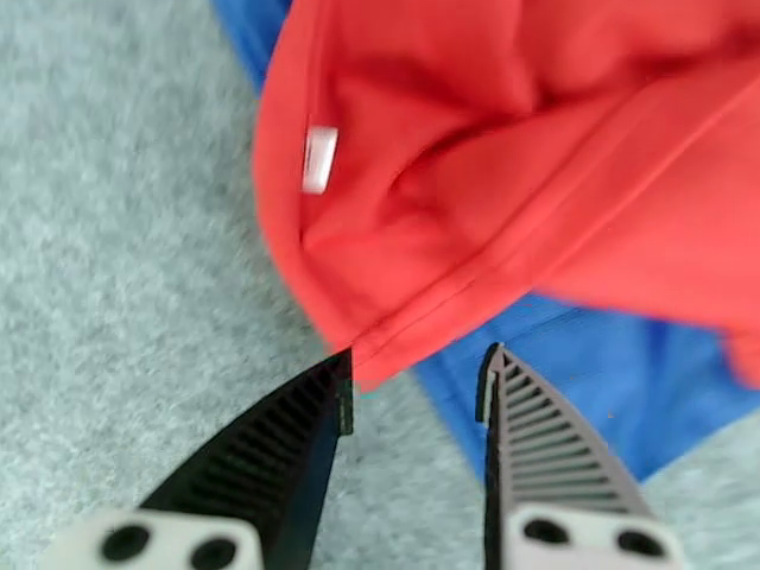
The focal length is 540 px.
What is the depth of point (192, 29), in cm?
16.6
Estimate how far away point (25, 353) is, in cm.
17.3
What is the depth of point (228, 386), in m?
0.17
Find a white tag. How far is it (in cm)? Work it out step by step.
Pixel: (323, 137)
Endpoints: (315, 192), (323, 126)
Size in pixels = √((323 − 315)² + (192 − 126)²) = 66 px
Actual size ≈ 1.9 cm
Depth = focal length × actual size / size in pixels = 540 × 1.9 / 66 = 15.5 cm
